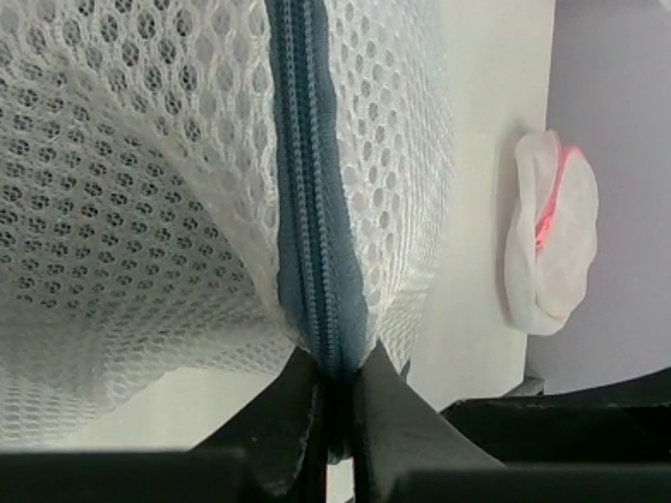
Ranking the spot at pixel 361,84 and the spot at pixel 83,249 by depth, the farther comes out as the spot at pixel 83,249.
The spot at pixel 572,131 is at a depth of 72.5 cm.
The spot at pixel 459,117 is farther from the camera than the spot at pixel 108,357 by 31.7 cm.
